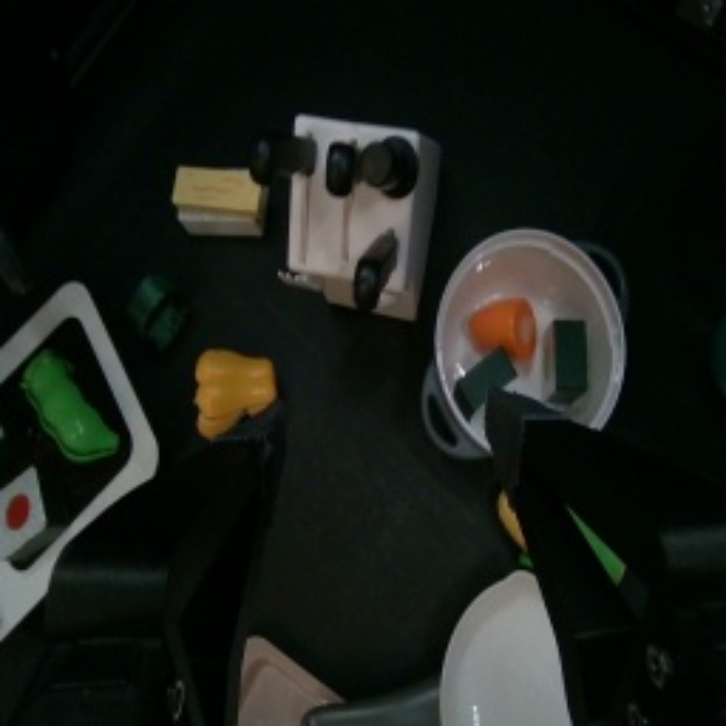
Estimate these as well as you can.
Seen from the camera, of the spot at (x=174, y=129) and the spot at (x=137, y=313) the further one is the spot at (x=174, y=129).
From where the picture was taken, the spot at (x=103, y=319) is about forty-one centimetres away.
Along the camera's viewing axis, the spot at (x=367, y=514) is thirty-three centimetres out.
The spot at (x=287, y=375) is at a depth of thirty-seven centimetres.
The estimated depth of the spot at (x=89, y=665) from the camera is seven centimetres.
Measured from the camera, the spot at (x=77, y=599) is seven centimetres away.
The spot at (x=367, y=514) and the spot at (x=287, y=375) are eleven centimetres apart.
